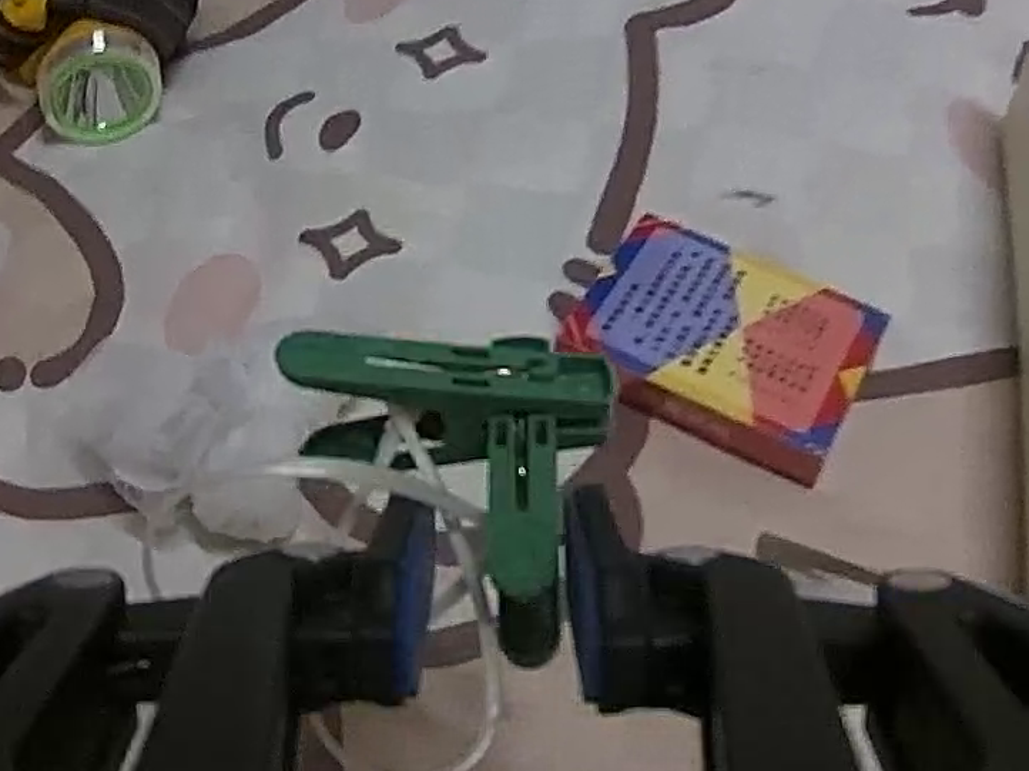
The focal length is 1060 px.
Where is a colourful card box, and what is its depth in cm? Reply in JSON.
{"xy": [736, 349], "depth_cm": 31.4}
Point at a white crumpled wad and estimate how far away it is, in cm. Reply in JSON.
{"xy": [201, 442], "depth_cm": 27.5}
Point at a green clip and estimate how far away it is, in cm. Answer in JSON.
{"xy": [472, 385], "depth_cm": 14.5}
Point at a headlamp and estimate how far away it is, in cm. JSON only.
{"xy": [94, 50], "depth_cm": 38.6}
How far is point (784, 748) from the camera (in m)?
0.062
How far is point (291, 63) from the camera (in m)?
0.430
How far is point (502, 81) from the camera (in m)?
0.412
